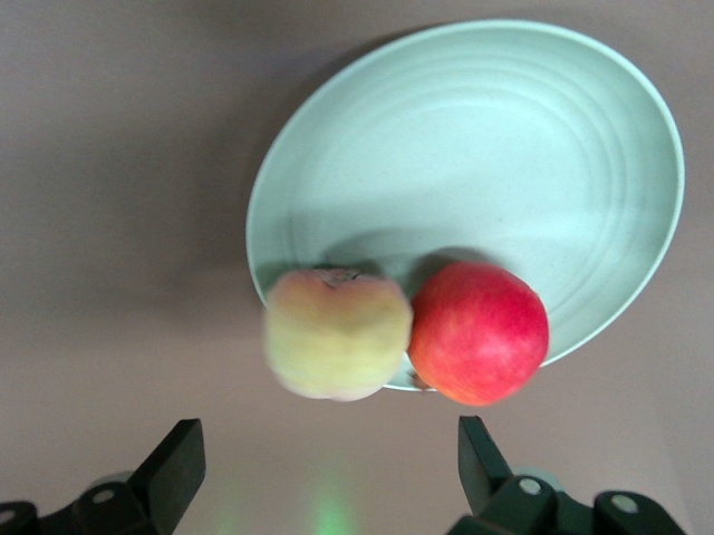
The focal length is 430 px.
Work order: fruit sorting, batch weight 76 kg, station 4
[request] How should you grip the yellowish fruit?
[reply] Close the jaws gently around its sides so that it doesn't get bruised.
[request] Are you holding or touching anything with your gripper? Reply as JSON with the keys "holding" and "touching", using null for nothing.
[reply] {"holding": null, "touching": null}
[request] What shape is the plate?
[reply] Round, with a raised rim
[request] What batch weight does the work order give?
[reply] 76 kg
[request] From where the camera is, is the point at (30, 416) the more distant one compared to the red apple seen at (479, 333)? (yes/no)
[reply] Yes
